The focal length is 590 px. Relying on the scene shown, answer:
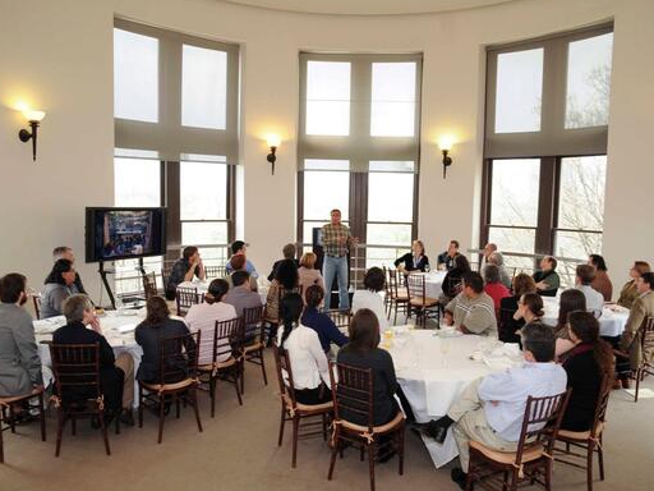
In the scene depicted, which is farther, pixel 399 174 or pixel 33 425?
pixel 399 174

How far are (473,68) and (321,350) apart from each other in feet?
25.3

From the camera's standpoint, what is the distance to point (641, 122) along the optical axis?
8135 mm

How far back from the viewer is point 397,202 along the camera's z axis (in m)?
11.4

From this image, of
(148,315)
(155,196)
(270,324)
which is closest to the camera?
(148,315)

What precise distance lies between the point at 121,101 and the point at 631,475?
28.2 ft

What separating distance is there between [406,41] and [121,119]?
17.1 ft

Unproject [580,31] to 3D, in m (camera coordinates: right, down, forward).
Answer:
(4.07, -3.44, 9.36)

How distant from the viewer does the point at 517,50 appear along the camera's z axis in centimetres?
1027

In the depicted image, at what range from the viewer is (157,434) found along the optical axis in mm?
4993

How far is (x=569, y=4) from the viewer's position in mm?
9300

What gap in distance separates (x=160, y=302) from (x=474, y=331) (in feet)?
8.90

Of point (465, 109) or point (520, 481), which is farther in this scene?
point (465, 109)

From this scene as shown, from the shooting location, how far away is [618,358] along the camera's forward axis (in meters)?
6.00

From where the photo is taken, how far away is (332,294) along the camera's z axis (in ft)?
30.5

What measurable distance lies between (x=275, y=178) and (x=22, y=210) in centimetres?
424

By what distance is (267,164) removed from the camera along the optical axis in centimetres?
1092

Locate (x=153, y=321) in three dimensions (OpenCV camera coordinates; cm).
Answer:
(-140, 62, 483)

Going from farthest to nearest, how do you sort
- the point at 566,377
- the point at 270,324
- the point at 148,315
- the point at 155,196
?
the point at 155,196, the point at 270,324, the point at 148,315, the point at 566,377

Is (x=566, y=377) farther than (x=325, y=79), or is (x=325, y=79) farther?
(x=325, y=79)

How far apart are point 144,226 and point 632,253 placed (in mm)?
7240

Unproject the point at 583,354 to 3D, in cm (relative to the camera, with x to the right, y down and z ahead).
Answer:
(169, 72, 382)

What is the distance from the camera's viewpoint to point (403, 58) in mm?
11081
